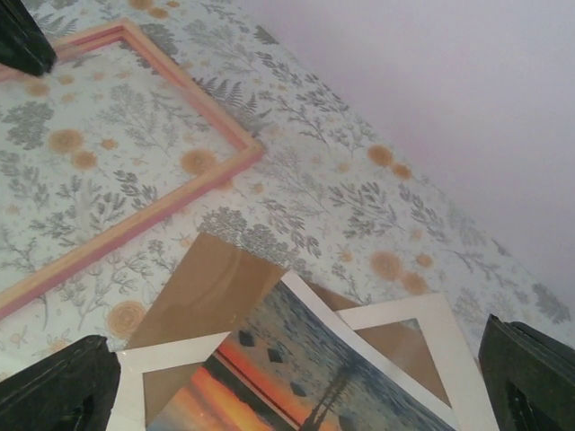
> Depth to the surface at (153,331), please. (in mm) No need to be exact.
395 mm
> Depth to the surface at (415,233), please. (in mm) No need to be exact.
516 mm
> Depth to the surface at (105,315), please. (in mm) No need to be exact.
399 mm
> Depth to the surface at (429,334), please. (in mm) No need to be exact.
441 mm
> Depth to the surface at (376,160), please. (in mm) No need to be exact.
573 mm
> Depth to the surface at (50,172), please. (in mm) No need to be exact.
474 mm
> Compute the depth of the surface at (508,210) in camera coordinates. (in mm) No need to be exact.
494 mm
